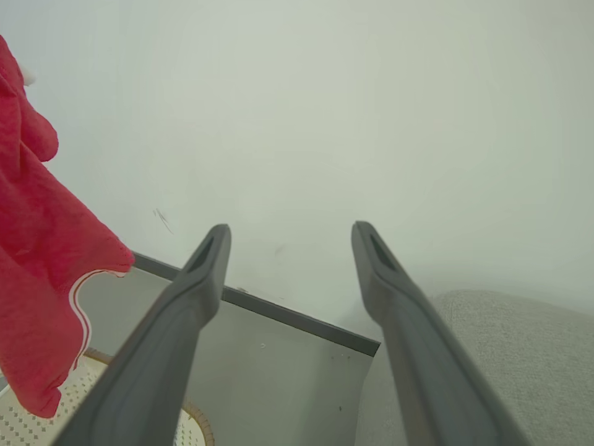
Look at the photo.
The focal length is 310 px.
Prompt: Work out how far pixel column 193, row 44 is from the camera's viewpoint. Answer in mm.
Response: Pixel column 193, row 44 sits about 406 millimetres away.

Prompt: Work out how far pixel column 555, row 210 is from the camera's viewpoint. Answer in mm.
Response: Pixel column 555, row 210 sits about 386 millimetres away.

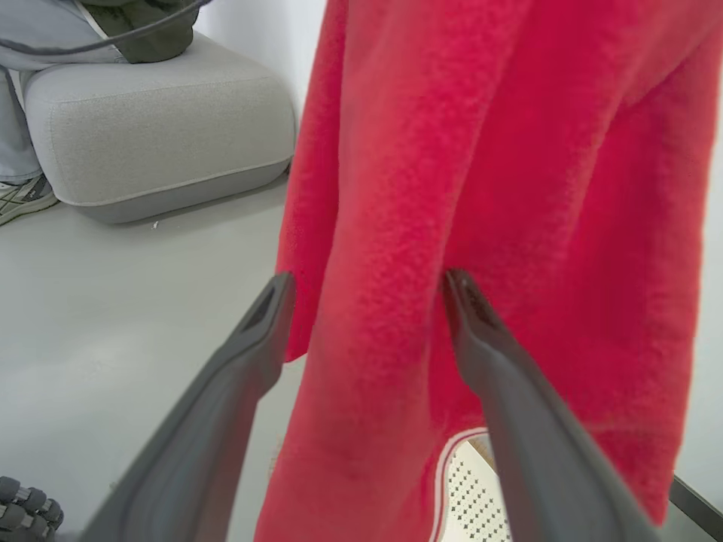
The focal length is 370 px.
Prompt: Work out how far pixel column 715, row 272 is from the camera's viewpoint. Answer in mm.
Response: Pixel column 715, row 272 sits about 415 millimetres away.

Prompt: Work out how far pixel column 180, row 119 is from the camera's viewpoint. Answer in mm.
Response: Pixel column 180, row 119 sits about 600 millimetres away.

